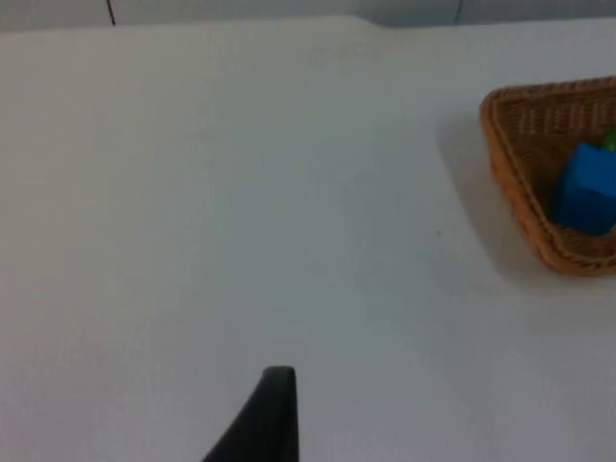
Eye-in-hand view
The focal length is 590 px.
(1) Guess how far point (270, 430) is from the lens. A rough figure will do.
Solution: 9 cm
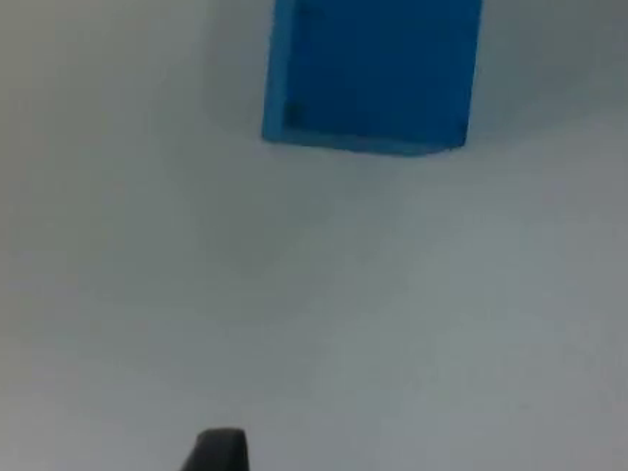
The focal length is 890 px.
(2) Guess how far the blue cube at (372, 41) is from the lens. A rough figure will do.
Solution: 23 cm
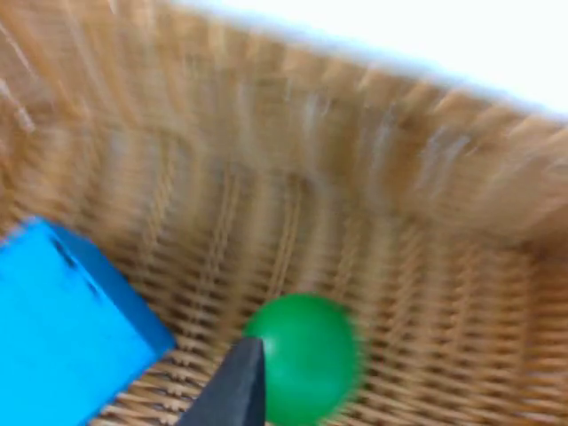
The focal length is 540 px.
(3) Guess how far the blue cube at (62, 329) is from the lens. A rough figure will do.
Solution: 15 cm
